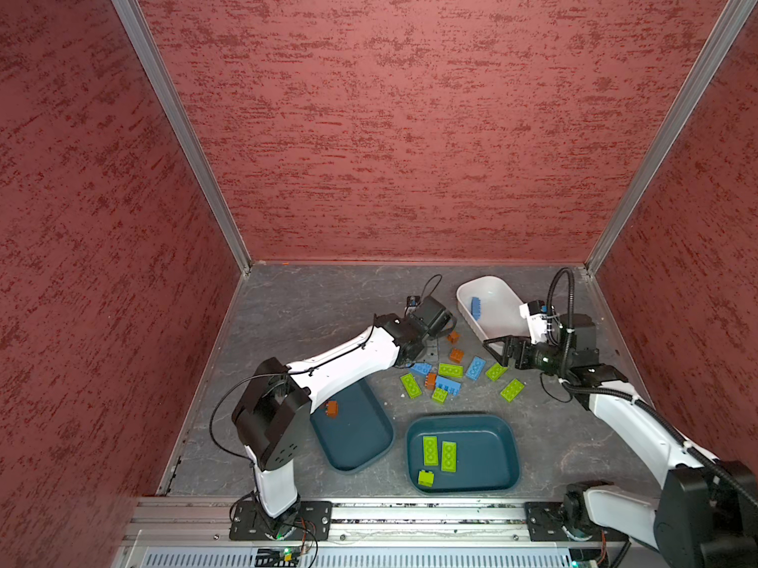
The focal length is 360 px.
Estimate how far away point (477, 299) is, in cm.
112.6
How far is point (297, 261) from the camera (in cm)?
128.3
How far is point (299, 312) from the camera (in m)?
1.116
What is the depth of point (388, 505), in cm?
78.3
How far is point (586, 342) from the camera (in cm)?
66.2
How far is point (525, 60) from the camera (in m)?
0.803
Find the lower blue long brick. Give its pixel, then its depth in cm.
(450, 386), 93.0 cm
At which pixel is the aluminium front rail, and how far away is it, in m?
(169, 522), 0.759 m
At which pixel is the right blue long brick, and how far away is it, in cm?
(477, 364), 99.7 cm
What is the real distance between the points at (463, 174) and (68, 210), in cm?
86.1
